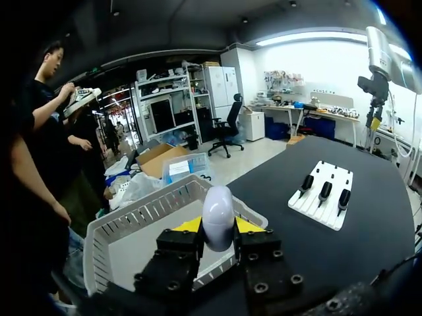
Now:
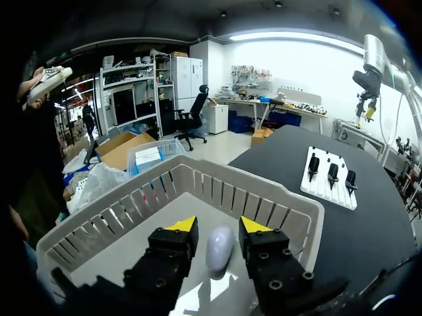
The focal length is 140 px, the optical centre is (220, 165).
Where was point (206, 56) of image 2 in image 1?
[238, 64]
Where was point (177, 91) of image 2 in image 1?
[213, 100]
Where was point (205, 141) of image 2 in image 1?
[242, 149]
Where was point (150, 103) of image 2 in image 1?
[188, 111]
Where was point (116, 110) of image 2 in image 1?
[155, 120]
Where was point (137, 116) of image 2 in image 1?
[176, 124]
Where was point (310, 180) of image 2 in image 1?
[300, 197]
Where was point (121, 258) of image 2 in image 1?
[147, 236]
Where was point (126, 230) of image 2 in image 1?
[154, 220]
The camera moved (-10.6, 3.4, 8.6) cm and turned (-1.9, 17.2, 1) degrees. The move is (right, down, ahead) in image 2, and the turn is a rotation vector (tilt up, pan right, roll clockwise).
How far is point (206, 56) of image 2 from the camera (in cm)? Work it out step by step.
Match in image 1: (238, 64)
Lens distortion: too large to triangulate
Depth ≈ 280.8 cm
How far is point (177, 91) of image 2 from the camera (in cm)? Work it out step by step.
Match in image 1: (213, 100)
Lens distortion: too large to triangulate
Depth ≈ 272.2 cm
